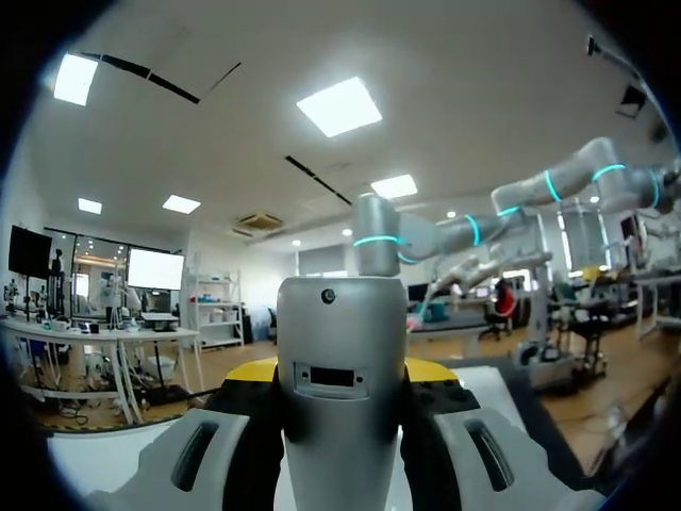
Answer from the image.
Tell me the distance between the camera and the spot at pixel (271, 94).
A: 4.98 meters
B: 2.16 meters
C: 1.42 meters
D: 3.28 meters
C: 1.42 meters
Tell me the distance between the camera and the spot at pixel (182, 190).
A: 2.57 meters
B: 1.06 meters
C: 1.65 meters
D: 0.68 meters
A: 2.57 meters
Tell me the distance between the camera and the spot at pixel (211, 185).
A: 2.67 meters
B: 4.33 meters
A: 2.67 meters
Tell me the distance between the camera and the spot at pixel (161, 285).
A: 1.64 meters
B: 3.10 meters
A: 1.64 meters
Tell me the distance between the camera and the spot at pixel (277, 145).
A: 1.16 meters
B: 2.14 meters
B: 2.14 meters
